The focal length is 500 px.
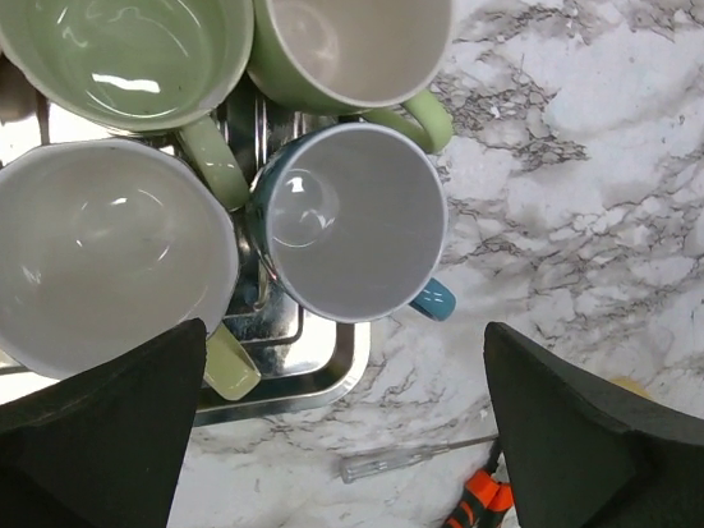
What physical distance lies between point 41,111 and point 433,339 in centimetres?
26.8

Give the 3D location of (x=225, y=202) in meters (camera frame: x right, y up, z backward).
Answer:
(-0.054, 0.026, -0.215)

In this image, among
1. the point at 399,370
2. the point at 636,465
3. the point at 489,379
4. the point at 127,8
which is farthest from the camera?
the point at 399,370

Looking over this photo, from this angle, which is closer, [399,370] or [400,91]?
[400,91]

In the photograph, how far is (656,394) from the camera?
0.451 meters

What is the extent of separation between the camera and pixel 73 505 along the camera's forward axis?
0.083 meters

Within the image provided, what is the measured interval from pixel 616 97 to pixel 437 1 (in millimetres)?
234

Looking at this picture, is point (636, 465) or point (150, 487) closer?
point (636, 465)

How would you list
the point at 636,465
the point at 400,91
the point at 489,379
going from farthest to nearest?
the point at 400,91 → the point at 489,379 → the point at 636,465

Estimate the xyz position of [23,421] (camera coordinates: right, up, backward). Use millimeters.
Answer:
(-51, -24, -78)

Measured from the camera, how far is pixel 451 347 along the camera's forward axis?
0.360 metres

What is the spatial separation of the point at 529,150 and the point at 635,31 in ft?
0.426

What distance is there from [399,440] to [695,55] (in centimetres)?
38.6

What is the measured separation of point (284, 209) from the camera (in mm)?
293

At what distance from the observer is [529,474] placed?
0.107m

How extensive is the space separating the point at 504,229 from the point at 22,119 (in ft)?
0.972

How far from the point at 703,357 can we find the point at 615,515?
0.501 m

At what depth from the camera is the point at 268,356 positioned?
0.312 m

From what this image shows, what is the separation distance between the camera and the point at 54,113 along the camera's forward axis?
0.824 ft

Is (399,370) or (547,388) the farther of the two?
(399,370)

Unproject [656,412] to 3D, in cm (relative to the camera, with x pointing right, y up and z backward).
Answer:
(5.0, -2.4, -7.9)

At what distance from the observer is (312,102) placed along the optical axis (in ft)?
0.693

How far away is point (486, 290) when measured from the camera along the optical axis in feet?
1.189
